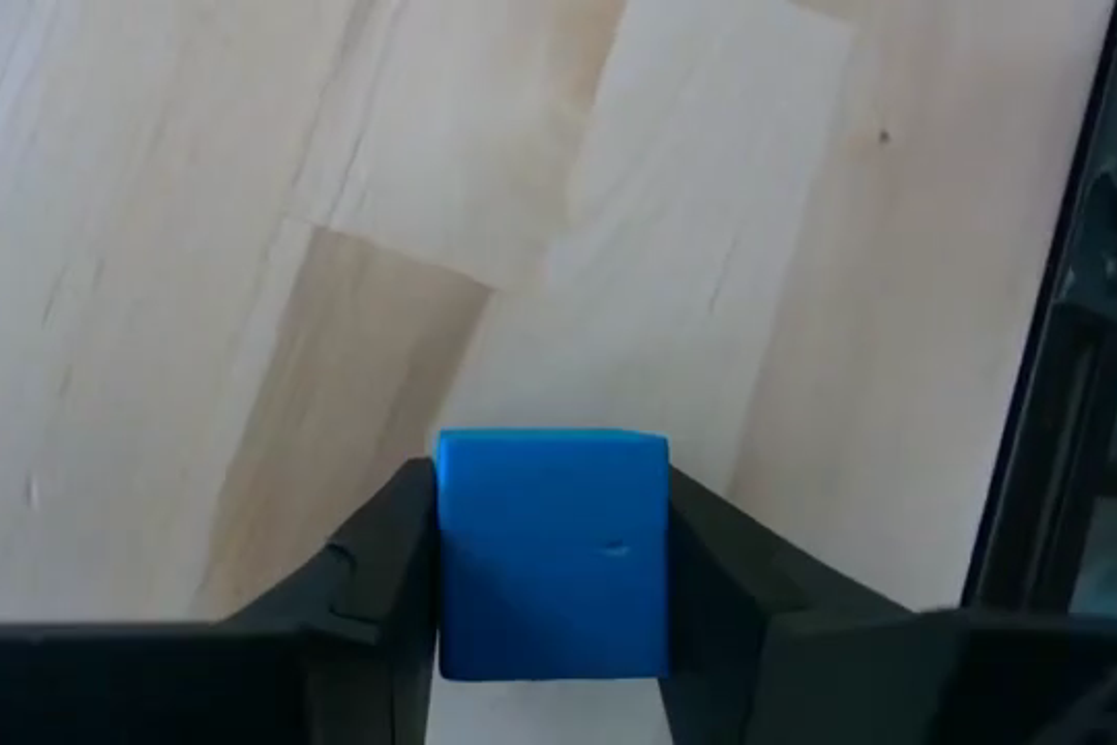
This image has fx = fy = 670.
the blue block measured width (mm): 28
